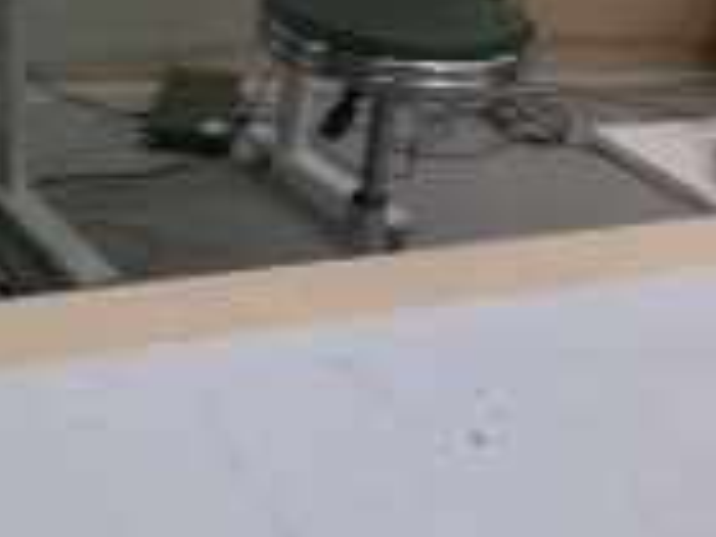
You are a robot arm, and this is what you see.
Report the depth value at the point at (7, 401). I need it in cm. 40.2 centimetres
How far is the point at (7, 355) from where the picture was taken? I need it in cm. 45.4 centimetres
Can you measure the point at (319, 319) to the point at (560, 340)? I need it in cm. 10.8 centimetres
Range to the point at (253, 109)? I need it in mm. 2560 millimetres
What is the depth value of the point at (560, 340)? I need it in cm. 50.0 centimetres
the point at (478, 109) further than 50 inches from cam Yes
